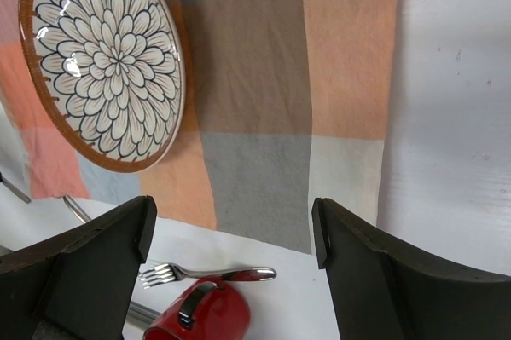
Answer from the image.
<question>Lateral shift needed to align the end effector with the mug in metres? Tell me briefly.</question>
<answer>About 0.038 metres left.</answer>
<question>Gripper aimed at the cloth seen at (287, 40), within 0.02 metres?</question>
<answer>nope</answer>
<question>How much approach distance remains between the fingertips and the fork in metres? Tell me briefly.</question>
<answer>I'd say 0.084 metres.</answer>
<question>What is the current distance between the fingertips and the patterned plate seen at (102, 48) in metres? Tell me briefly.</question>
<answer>Distance is 0.249 metres.</answer>
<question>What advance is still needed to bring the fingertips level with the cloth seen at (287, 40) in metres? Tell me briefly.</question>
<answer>The cloth seen at (287, 40) is 0.130 metres ahead.</answer>
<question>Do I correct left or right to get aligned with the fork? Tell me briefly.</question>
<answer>Left!</answer>
